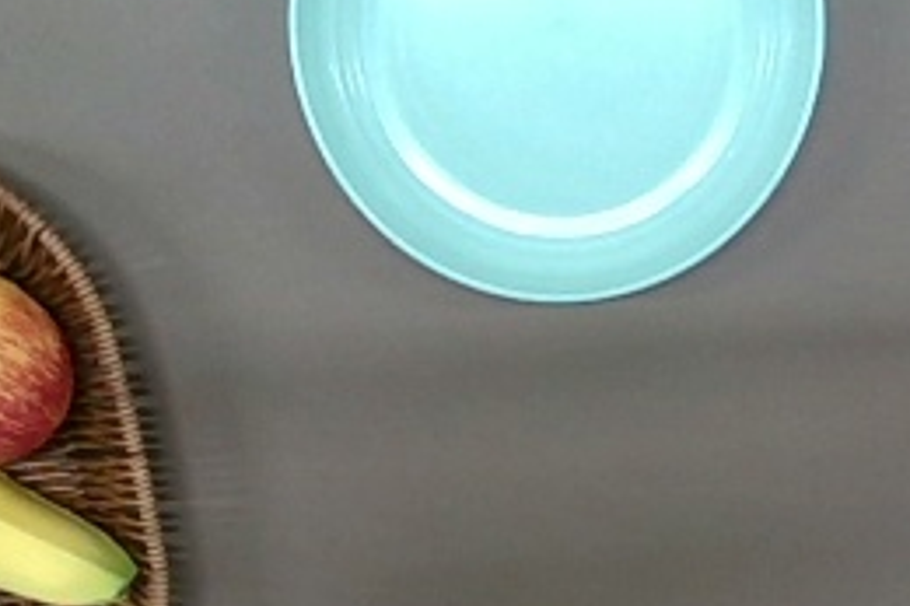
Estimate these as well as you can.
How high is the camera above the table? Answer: 549 mm
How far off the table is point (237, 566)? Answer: 0 mm
